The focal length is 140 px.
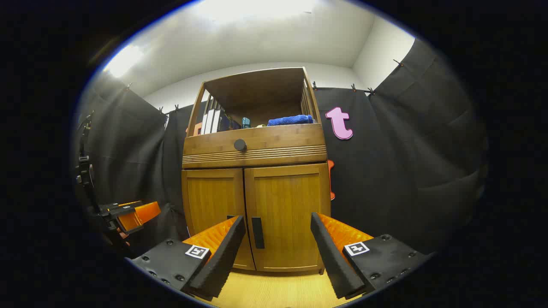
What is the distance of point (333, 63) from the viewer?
1.79 meters

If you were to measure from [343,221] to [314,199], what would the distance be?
633 mm

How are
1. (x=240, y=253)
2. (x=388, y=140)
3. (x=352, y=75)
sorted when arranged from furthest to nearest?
(x=352, y=75), (x=388, y=140), (x=240, y=253)

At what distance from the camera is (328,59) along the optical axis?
1717mm

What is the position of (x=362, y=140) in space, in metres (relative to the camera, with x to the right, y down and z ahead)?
(0.665, -0.141, 0.874)

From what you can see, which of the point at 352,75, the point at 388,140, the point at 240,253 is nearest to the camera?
the point at 240,253

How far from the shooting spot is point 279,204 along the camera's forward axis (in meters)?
0.41

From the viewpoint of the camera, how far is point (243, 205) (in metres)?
0.43

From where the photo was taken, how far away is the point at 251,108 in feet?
3.11

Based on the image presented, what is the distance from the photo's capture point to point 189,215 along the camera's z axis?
0.42m

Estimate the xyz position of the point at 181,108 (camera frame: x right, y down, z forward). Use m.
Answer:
(-0.950, -0.564, 1.081)

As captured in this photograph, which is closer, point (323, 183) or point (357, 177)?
point (323, 183)

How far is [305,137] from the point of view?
1.484 feet

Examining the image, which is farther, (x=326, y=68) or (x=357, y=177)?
(x=326, y=68)

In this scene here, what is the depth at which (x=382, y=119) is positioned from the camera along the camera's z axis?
869 mm

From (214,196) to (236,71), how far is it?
2.29m

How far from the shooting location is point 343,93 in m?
0.99

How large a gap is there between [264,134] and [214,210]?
35.9 cm

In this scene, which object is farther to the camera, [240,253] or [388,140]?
[388,140]

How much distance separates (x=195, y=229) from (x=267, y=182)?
0.38m

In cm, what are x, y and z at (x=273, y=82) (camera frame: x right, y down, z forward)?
(-0.5, -50.8, 70.9)

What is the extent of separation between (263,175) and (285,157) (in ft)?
0.31

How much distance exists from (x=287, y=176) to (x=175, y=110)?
1414mm
